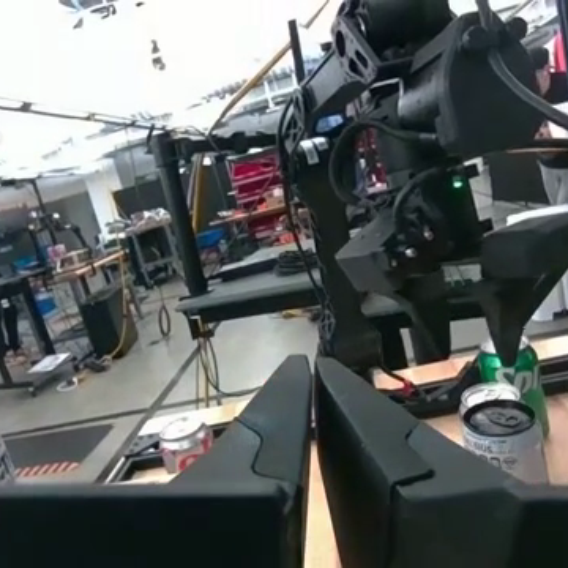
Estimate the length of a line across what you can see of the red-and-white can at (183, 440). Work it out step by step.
Actual size ~ 6.2 cm
Opposite edges: (163, 456), (205, 424)
Size in pixels = sqrt((205 - 163)**2 + (456 - 424)**2) = 53 px
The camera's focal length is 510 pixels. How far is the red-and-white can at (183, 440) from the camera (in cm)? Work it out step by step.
Depth = focal length * actual size / size in pixels = 510 * 6.2 / 53 = 59.7 cm
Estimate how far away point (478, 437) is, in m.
0.39
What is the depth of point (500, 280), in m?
0.33
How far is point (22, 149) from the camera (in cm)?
516.1
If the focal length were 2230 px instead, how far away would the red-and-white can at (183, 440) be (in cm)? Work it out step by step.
Depth = focal length * actual size / size in pixels = 2230 * 6.2 / 53 = 260.9 cm
